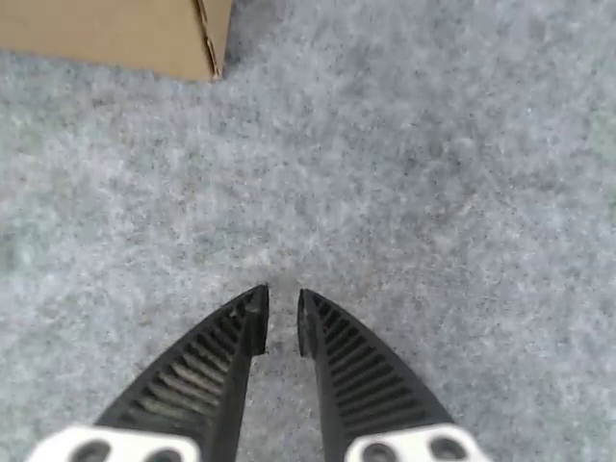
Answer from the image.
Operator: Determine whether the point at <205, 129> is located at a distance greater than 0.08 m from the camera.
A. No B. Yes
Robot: B
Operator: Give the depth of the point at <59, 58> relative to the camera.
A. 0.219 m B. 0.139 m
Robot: B
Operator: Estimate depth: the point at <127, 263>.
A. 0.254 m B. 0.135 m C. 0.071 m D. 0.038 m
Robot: B
